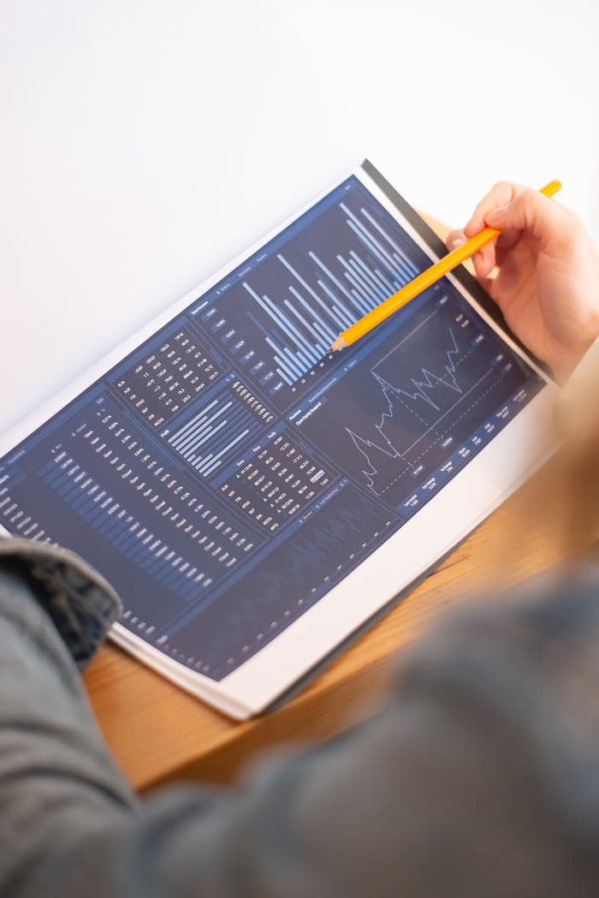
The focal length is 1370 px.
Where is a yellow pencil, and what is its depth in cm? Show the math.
Location: (424, 281)
Opposite edges: (330, 347), (559, 182)
Size in pixels = sqrt((559 - 330)**2 + (347 - 182)**2) = 282 px
True size ~ 16.5 cm
Distance = focal length * true size / size in pixels = 1370 * 16.5 / 282 = 80.2 cm
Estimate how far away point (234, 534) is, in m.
0.73
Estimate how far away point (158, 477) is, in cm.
73.4
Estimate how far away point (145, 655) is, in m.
0.69
